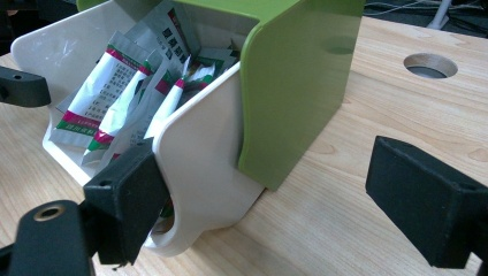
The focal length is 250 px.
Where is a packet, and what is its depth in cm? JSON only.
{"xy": [124, 55], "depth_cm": 15.2}
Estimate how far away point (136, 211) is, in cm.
6.7
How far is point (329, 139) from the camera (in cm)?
21.7
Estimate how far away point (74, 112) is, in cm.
14.4
